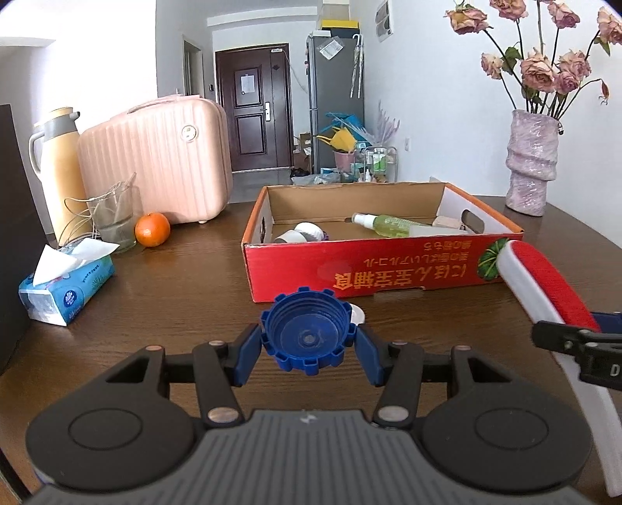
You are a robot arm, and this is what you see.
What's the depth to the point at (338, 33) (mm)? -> 2408
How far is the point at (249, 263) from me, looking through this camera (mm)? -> 284
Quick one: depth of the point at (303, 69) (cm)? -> 390.3
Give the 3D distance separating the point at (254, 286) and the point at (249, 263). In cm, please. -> 2.8
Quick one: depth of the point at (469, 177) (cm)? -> 114.5
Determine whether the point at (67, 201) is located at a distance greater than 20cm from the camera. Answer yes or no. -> Yes
